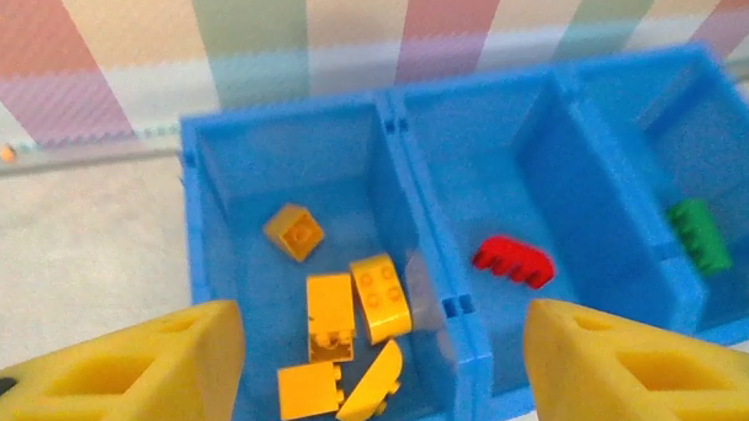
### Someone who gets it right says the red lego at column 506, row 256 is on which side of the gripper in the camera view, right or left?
Right

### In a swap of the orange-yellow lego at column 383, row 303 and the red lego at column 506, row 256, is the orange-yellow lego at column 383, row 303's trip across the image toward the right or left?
Right

